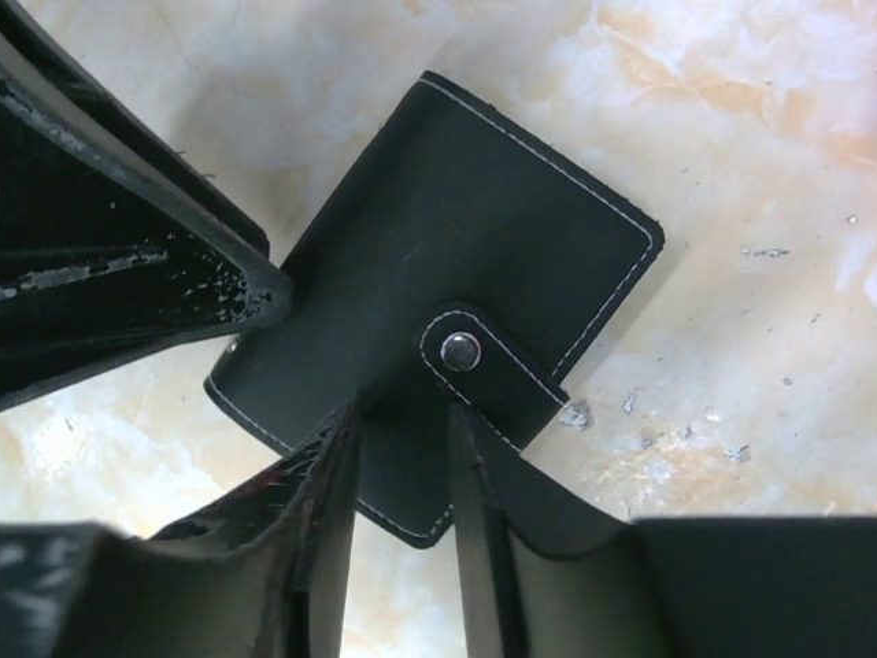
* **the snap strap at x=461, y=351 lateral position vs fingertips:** 1.4 cm right
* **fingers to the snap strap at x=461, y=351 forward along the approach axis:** 1.5 cm
